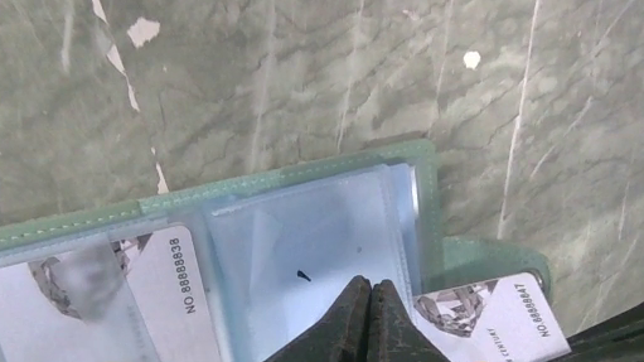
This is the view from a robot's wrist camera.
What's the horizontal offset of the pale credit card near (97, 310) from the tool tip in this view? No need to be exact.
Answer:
8 cm left.
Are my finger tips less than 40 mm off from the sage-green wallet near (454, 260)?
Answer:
No.
